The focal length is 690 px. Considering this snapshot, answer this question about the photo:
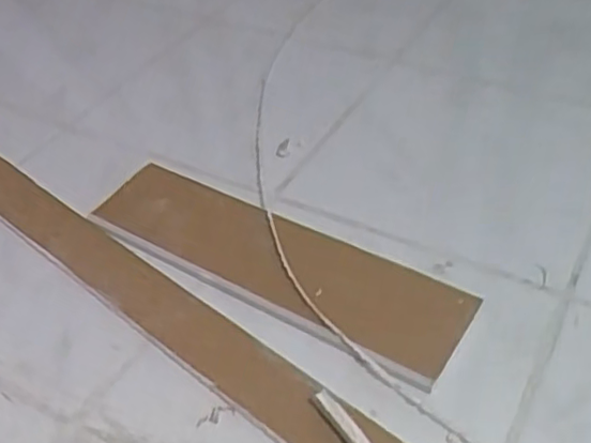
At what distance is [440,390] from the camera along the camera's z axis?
0.537 m

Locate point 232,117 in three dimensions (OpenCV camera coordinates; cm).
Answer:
(-11.1, -18.5, 121.7)

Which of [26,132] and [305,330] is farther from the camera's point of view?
[26,132]

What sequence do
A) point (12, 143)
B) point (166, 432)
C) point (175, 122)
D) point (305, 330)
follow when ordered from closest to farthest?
point (166, 432)
point (305, 330)
point (12, 143)
point (175, 122)

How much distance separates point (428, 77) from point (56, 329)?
492 millimetres

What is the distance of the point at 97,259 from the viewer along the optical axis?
0.667 m

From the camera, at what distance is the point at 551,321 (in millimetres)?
583

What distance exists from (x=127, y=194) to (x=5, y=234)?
13.0 centimetres

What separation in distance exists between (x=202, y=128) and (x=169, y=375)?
73.6 cm

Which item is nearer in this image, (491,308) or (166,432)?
(166,432)

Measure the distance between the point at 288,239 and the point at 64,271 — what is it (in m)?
0.218

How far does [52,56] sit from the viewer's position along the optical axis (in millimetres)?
963

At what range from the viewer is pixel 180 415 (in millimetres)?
538

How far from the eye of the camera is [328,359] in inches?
22.12

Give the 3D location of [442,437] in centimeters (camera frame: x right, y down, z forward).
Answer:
(10.9, 16.0, 51.1)

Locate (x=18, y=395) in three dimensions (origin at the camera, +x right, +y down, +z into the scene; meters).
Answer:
(-0.230, 0.144, 0.569)

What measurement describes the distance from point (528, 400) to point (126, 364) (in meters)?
0.328

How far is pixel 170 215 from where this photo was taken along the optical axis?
69.8 cm

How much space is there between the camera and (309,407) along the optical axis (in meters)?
0.526

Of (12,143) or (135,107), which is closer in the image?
(12,143)

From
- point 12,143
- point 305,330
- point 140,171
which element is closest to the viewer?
point 305,330

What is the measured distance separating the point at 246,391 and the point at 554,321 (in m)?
0.266

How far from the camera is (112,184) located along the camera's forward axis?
80.0 centimetres
